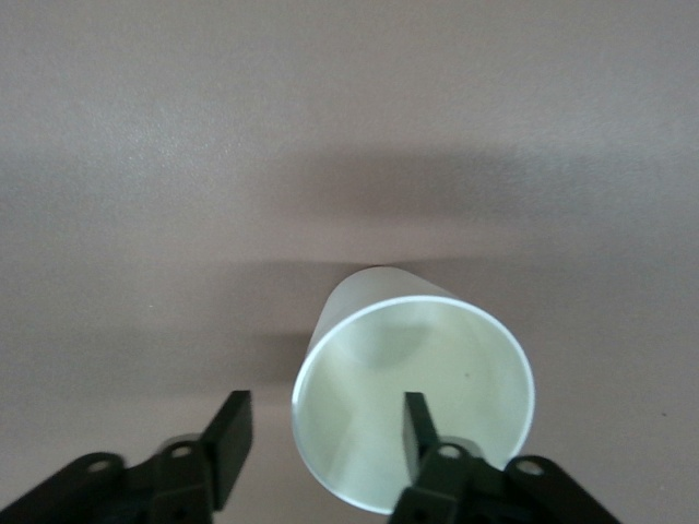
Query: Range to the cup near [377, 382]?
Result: 20.6 cm.
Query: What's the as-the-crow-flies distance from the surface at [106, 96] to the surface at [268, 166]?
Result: That's roughly 7.4 cm.
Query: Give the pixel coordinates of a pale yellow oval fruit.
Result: I can't answer that: there isn't a pale yellow oval fruit in the photo.
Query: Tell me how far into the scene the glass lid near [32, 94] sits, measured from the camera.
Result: This image doesn't seem to have a glass lid in it.
